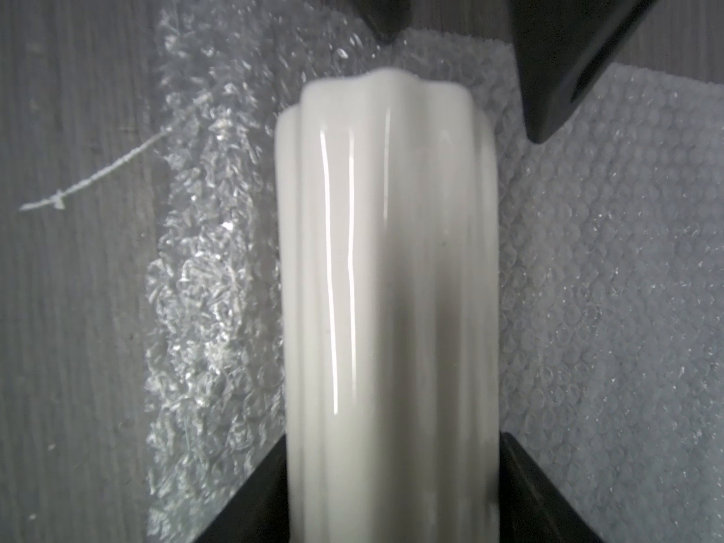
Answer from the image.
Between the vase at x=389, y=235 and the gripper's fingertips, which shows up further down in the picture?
the gripper's fingertips
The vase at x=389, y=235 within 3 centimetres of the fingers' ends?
no
